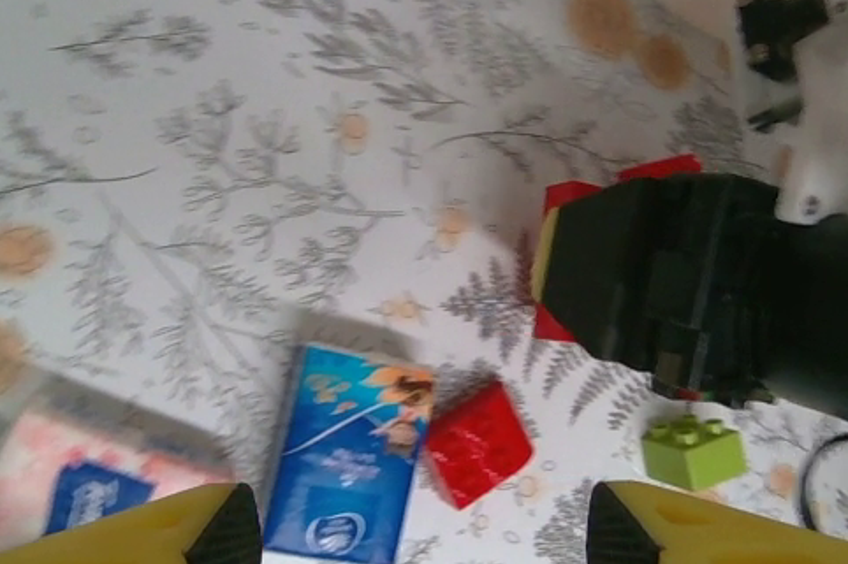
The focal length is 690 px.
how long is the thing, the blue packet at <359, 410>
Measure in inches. 2.9 in.
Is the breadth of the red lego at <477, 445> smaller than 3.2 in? Yes.
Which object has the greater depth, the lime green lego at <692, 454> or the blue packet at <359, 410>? The lime green lego.
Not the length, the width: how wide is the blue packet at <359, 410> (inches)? 2.0 in.
